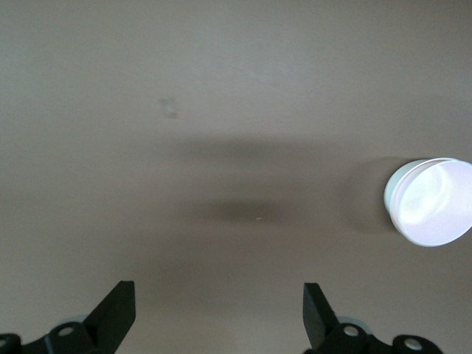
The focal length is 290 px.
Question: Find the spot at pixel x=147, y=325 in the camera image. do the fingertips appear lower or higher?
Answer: higher

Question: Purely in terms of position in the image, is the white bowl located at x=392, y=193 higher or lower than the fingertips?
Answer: higher

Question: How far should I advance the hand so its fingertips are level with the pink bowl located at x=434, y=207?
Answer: 26.3 centimeters

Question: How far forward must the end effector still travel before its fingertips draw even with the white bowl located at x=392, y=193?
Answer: 24.6 centimeters

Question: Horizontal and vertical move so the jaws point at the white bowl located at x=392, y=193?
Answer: 23.1 centimeters right, 2.2 centimeters up

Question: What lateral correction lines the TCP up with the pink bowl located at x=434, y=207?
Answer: 30.5 centimeters right

